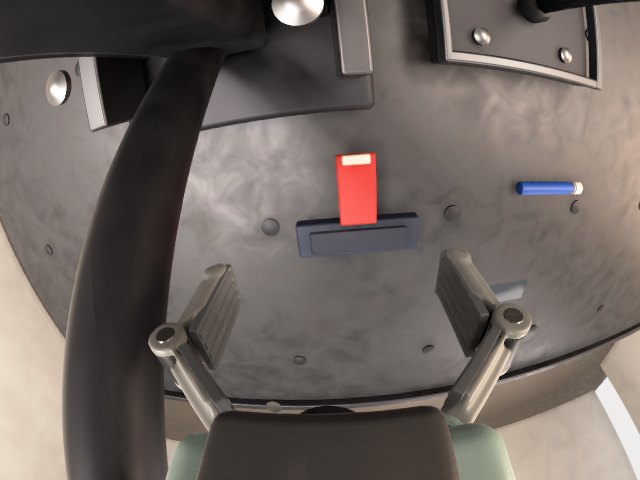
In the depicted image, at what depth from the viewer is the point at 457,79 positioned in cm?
32.3

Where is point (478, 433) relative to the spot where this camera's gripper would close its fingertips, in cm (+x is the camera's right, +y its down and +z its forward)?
(2.3, 2.0, -9.3)

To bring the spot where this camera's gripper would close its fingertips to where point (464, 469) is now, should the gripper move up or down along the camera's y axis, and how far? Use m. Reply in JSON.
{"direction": "down", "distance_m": 0.023}

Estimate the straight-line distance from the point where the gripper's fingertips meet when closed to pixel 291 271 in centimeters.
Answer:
34.9

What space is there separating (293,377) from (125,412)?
59.4 cm

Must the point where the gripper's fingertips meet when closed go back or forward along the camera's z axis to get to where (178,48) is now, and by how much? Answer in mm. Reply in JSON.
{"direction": "forward", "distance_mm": 61}

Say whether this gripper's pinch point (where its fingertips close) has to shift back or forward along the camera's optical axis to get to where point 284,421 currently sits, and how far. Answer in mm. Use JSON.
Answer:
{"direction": "back", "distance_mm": 103}

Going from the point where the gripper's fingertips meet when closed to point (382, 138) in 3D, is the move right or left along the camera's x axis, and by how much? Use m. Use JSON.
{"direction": "right", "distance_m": 0.076}

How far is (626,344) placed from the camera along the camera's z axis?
182.6 cm

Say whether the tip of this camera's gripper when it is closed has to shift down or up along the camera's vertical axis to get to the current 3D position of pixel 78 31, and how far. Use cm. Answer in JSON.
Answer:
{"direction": "up", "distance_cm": 12.2}

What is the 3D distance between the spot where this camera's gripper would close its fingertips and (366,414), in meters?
0.103

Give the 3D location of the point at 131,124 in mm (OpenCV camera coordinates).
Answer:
(-131, -80, 162)

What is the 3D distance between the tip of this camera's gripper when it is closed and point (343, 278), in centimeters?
35.2

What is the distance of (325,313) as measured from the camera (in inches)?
20.59

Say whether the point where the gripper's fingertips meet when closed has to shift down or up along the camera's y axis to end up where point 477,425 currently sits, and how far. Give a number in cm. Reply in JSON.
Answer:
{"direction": "down", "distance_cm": 2.0}

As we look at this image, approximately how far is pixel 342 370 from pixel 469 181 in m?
0.472

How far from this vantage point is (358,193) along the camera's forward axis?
1.225 feet

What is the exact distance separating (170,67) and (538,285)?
2.295ft

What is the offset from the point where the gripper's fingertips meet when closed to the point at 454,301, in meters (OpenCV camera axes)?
(0.047, 0.007, -0.025)

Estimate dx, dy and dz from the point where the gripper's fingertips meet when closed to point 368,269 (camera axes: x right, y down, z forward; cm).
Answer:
(7.2, 3.1, 33.8)
